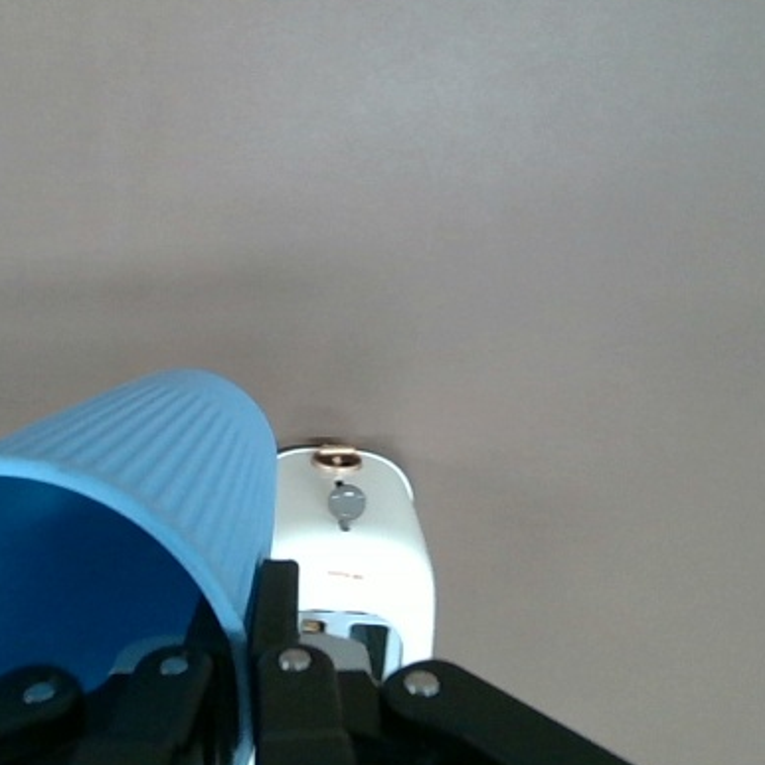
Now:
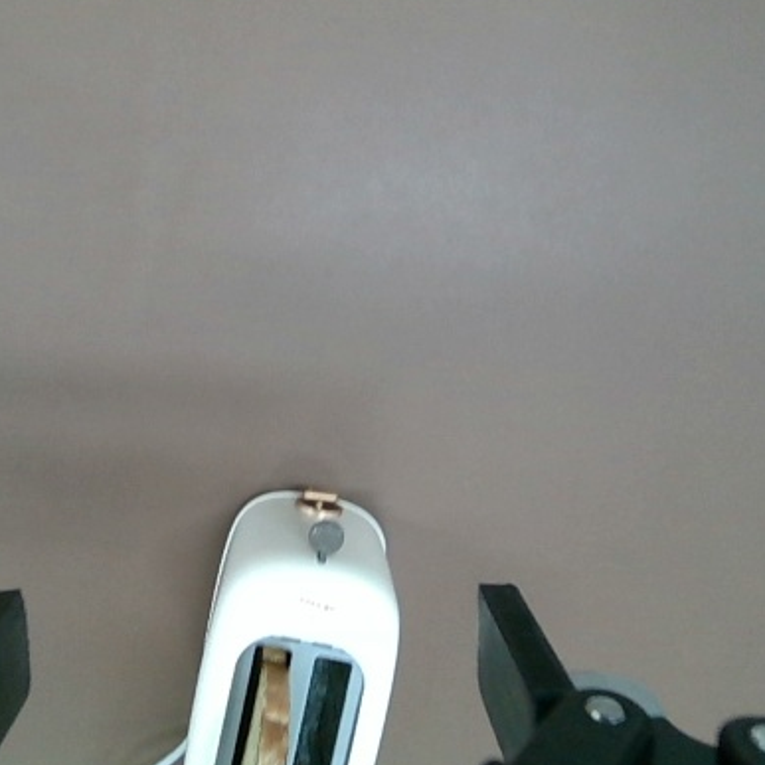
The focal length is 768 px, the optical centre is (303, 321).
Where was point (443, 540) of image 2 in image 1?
[470, 476]
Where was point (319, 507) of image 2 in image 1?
[337, 462]
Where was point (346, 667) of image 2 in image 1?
[383, 629]
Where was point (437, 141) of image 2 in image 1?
[422, 49]
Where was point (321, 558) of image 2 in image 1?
[343, 526]
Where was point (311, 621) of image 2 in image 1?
[341, 591]
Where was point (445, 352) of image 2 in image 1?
[454, 282]
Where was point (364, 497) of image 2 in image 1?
[384, 442]
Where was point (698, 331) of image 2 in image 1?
[727, 226]
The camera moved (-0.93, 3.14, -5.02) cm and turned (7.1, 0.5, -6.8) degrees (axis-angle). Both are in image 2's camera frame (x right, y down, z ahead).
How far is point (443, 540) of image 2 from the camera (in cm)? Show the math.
Same point in image 1: (470, 476)
Lens distortion: small
Corrected for the turn = (470, 476) rotated by (-7.1, -0.5, 6.8) degrees = (443, 597)
Disparity in y = 597 - 540 = 57 px
Pixels from centre = 597 - 321 = 276 px
Depth = (focal length * move down - pixels from centre * move ahead) / disparity = (768 * 3.14 - 276 * (-5.02)) / 57 = (2411.52 - (-1385.52)) / 57 = 3797.04 / 57 = 66.6 cm
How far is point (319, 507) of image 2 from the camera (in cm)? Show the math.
Same point in image 1: (337, 462)
Lens distortion: small
Corrected for the turn = (337, 462) rotated by (-7.1, -0.5, 6.8) degrees = (308, 566)
Disparity in y = 566 - 507 = 59 px
Pixels from centre = 566 - 321 = 245 px
Depth = (focal length * move down - pixels from centre * move ahead) / disparity = (768 * 3.14 - 245 * (-5.02)) / 59 = (2411.52 - (-1229.9)) / 59 = 3641.42 / 59 = 61.7 cm
